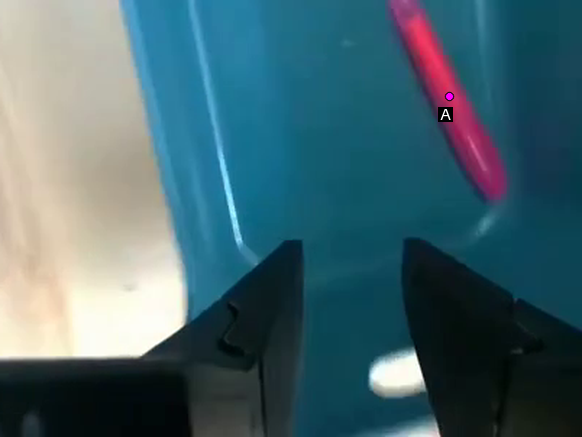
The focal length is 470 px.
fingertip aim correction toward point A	right: 4.2 centimeters / up: 2.2 centimeters
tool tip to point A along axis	8.5 centimeters
